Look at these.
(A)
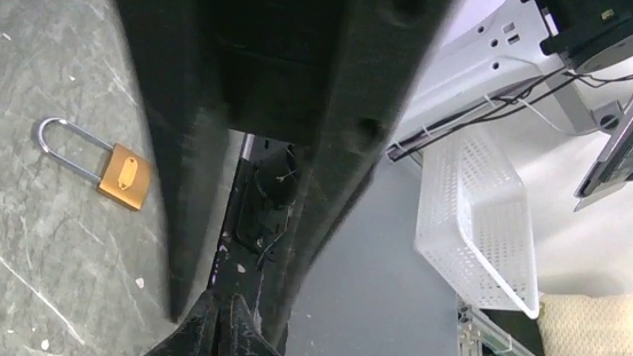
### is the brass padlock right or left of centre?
left

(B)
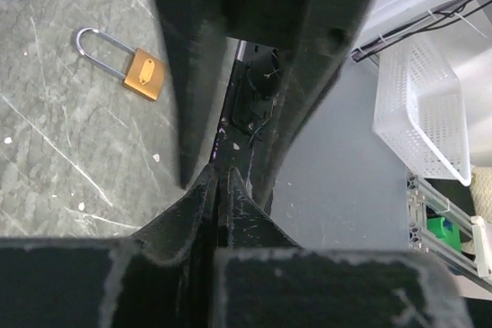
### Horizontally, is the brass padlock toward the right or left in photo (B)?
left

